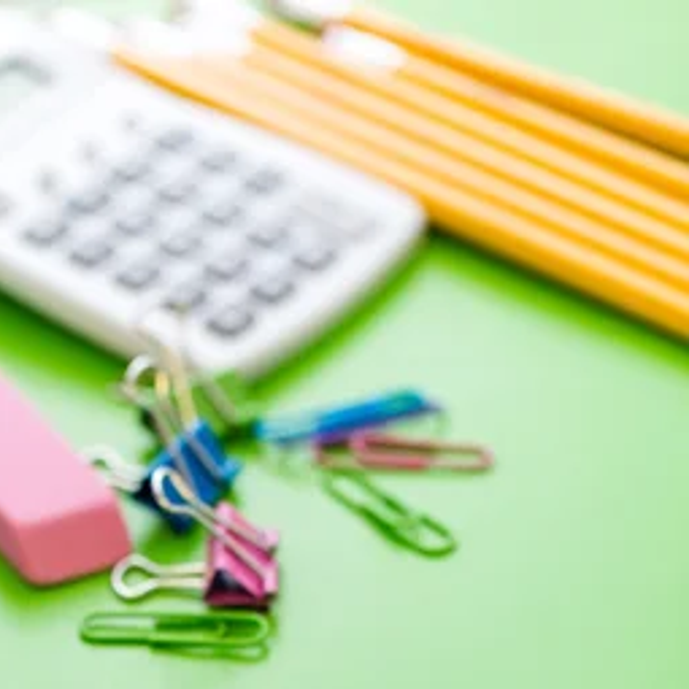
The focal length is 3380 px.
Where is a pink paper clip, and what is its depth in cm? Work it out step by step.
Location: (409, 455)
Opposite edges: (322, 452), (493, 457)
Size in pixels = sqrt((493 - 322)^2 + (457 - 452)^2) = 171 px
Actual size: about 3.1 cm
Depth = focal length * actual size / size in pixels = 3380 * 3.1 / 171 = 61.3 cm
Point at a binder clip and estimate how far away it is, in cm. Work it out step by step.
Location: (176, 436)
Opposite edges: (147, 355), (190, 528)
Size in pixels = sqrt((190 - 147)^2 + (528 - 355)^2) = 178 px
Actual size: about 3.2 cm
Depth = focal length * actual size / size in pixels = 3380 * 3.2 / 178 = 60.8 cm
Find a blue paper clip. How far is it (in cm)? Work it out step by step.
Location: (344, 420)
Opposite edges: (258, 436), (436, 401)
Size in pixels = sqrt((436 - 258)^2 + (436 - 401)^2) = 181 px
Actual size: about 3.3 cm
Depth = focal length * actual size / size in pixels = 3380 * 3.3 / 181 = 61.6 cm
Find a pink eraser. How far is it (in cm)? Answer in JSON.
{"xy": [9, 471], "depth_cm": 58.7}
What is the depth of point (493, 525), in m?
0.588
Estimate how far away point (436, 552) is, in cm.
58.2
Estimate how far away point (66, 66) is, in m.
0.689
